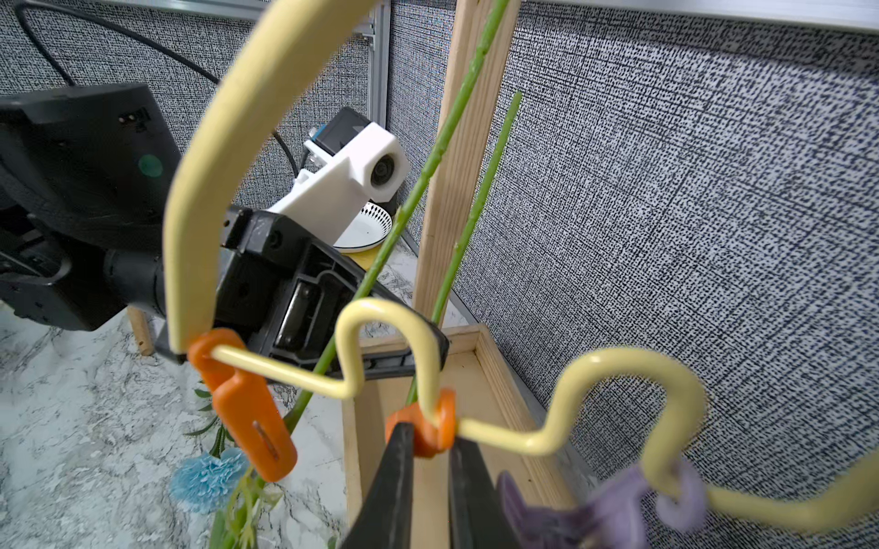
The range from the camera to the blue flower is thirty-one centimetres.
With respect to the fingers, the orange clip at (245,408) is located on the left.
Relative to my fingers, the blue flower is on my left.
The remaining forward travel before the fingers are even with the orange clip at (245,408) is two centimetres.
